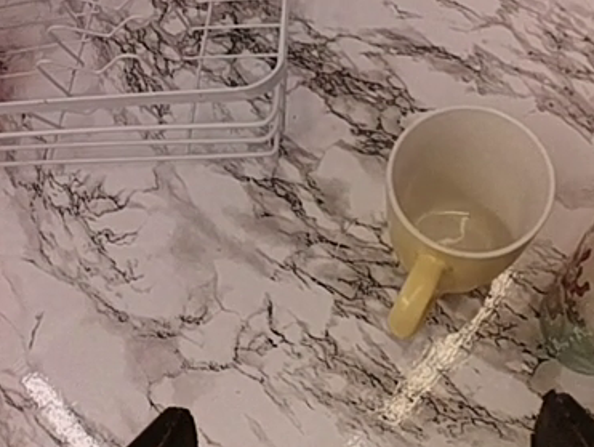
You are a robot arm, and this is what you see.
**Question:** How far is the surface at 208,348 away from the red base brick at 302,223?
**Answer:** Not in view

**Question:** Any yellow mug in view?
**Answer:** Yes

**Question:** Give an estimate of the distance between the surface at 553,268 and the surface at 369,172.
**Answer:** 5.4 inches

